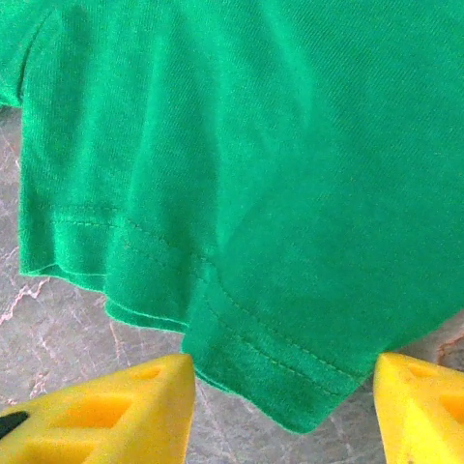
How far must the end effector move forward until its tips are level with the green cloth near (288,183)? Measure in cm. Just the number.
3.0
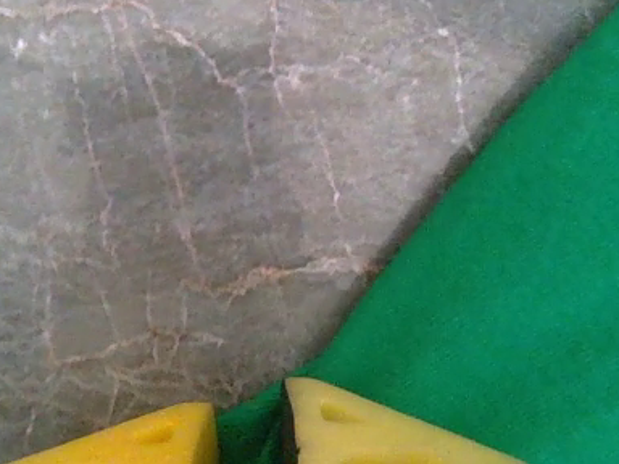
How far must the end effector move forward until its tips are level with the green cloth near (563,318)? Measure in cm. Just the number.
0.6
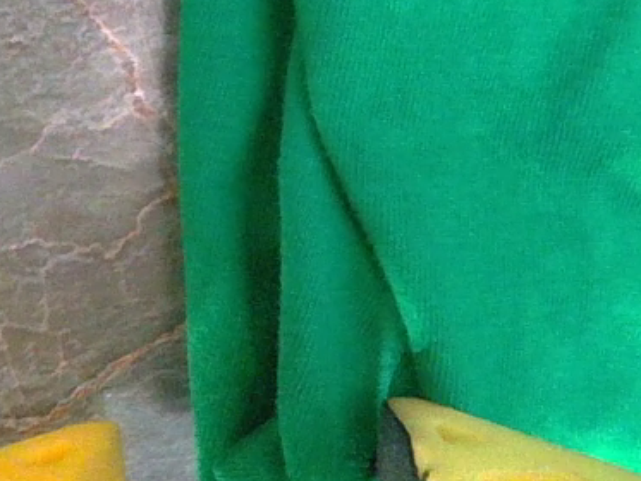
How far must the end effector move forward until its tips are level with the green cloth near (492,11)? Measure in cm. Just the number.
3.2
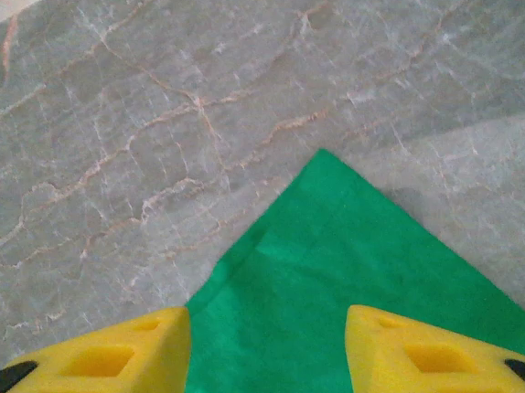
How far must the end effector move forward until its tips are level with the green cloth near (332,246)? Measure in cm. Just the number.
6.6
